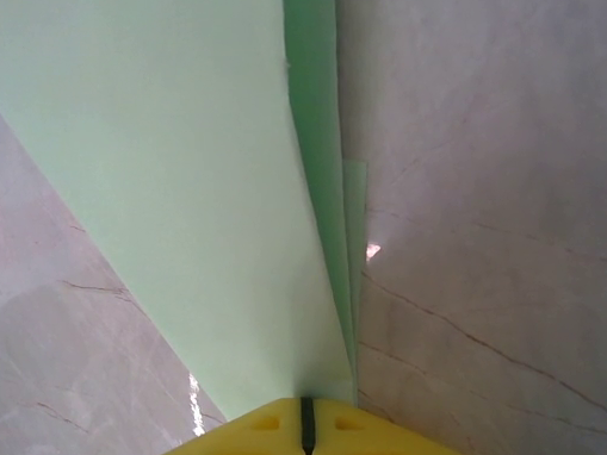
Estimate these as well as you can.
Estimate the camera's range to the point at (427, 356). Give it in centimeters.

7 centimeters

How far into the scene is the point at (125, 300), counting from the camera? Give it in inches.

5 inches

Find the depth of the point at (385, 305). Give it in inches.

3 inches

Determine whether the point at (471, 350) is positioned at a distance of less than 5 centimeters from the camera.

nope

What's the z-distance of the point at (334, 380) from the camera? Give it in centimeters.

8 centimeters

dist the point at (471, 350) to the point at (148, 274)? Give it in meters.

0.07 meters

